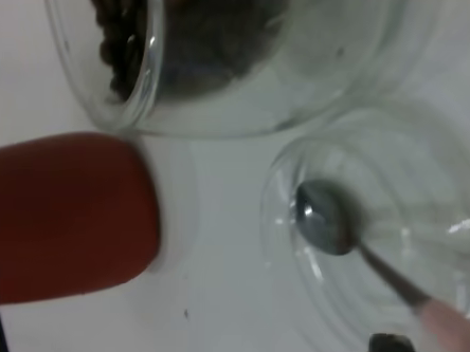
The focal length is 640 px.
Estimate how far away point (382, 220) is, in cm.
21.1
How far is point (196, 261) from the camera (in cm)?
34.0
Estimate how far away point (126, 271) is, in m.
0.361
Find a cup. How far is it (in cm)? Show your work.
Location: (59, 208)
Edge pixels: (44, 139), (78, 294)
Size in pixels = sqrt((78 - 44)^2 + (294 - 139)^2) = 159 px
True size: about 8.6 cm
Depth = focal length * true size / size in pixels = 640 * 8.6 / 159 = 34.6 cm
